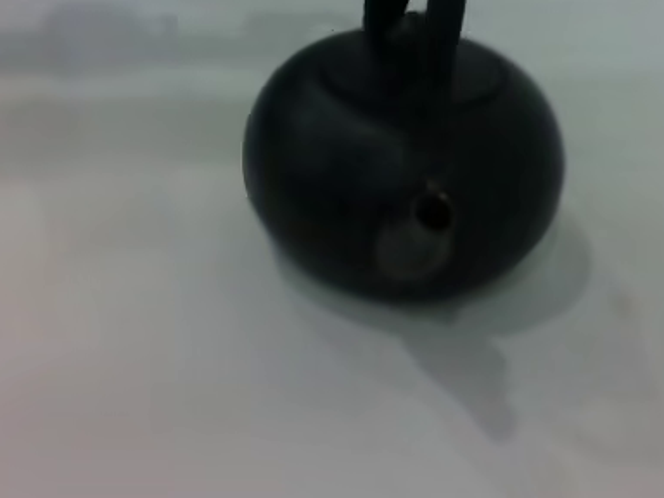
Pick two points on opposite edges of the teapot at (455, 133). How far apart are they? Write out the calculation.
Physical size ≈ 11.2 cm
Opposite edges: (323, 40), (558, 206)
Apparent size = sqrt((558 - 323)^2 + (206 - 40)^2) = 288 px
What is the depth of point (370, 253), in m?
0.372
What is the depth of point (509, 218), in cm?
38.4
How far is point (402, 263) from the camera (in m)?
0.360
